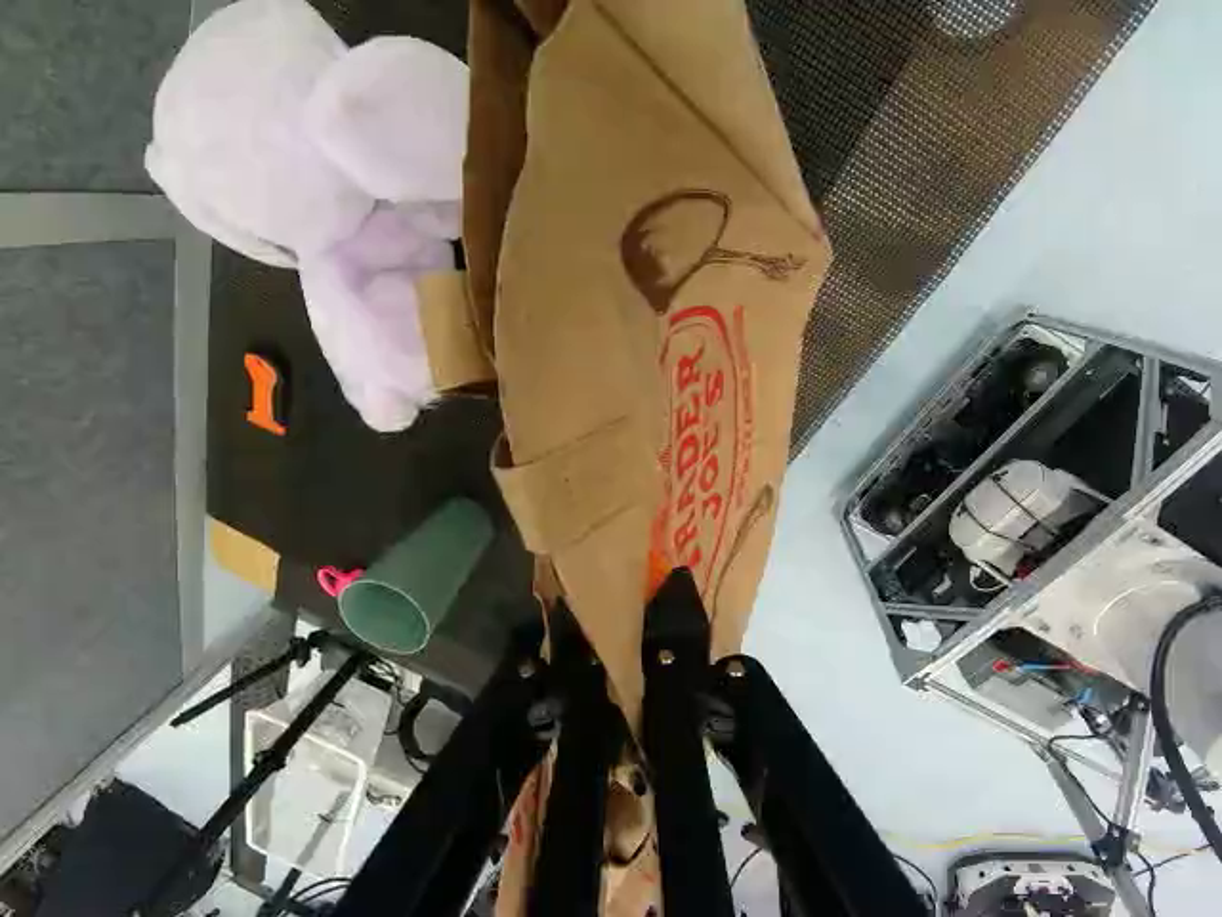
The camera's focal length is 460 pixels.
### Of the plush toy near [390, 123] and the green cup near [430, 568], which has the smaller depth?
the plush toy

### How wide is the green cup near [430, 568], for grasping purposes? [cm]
approx. 8.4 cm

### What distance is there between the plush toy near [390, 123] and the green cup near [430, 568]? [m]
approx. 0.350 m

